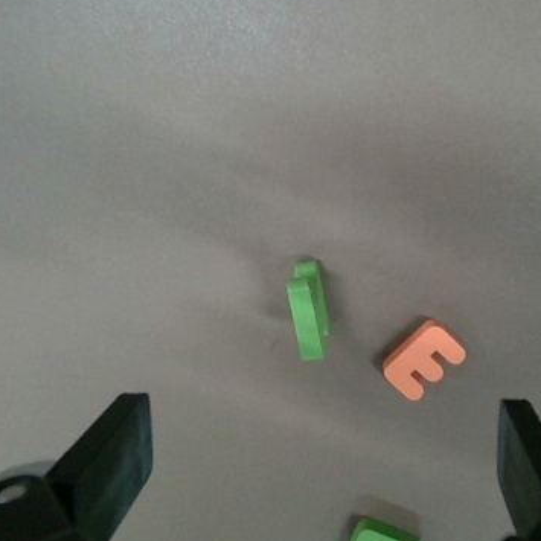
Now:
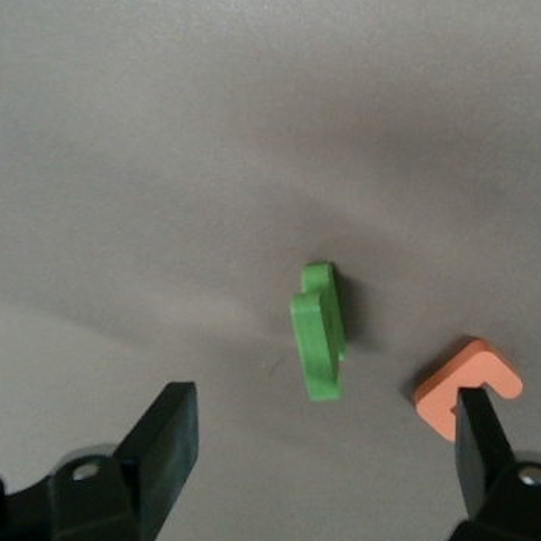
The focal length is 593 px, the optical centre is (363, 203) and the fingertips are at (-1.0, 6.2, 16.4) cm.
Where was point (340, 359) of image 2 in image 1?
[324, 334]
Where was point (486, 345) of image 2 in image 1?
[438, 323]
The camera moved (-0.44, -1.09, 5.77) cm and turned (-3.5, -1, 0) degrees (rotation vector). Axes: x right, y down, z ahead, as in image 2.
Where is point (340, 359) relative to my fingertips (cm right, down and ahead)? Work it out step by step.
Same point in image 1: (324, 334)
Lens distortion: small
Corrected for the turn = (324, 334) rotated by (3.5, 1, 0) degrees = (335, 296)
Shift in y = 296 − 359 = -63 px
Pixels from centre = 296 − 203 = 93 px
Depth = (focal length × move down − pixels from centre × move ahead) ÷ shift = (593 × (-1.09) − 93 × 5.77) ÷ (-63) = (-646.37 − 536.61) ÷ (-63) = -1182.98 ÷ (-63) = 18.8 cm
Right of the camera = (x − centre x) × depth ÷ focal length = (340 − 363) × 18.8 ÷ 593 = -0.7 cm
Down from the camera = (y − centre y) × depth ÷ focal length = (359 − 203) × 18.8 ÷ 593 = 4.9 cm
Offset = (right, down, depth) − fingertips = (-0.7, 4.9, 18.8) − (-1.0, 6.2, 16.4) = (0.3, -1.3, 2.4) cm
Between the fingers? no
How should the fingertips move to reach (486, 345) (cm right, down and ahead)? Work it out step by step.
Same point in image 1: (438, 323)
Lens distortion: small
Corrected for the turn = (438, 323) rotated by (3.5, 1, 0) degrees = (448, 286)
Shift in y = 286 − 345 = -59 px
Pixels from centre = 286 − 203 = 83 px
Depth = (focal length × move down − pixels from centre × move ahead) ÷ shift = (593 × (-1.09) − 83 × 5.77) ÷ (-59) = (-646.37 − 478.91) ÷ (-59) = -1125.28 ÷ (-59) = 19.1 cm
Right of the camera = (x − centre x) × depth ÷ focal length = (486 − 363) × 19.1 ÷ 593 = 4.0 cm
Down from the camera = (y − centre y) × depth ÷ focal length = (345 − 203) × 19.1 ÷ 593 = 4.6 cm
Offset = (right, down, depth) − fingertips = (4.0, 4.6, 19.1) − (-1.0, 6.2, 16.4) = (5.0, -1.6, 2.7) cm
Between the fingers? no
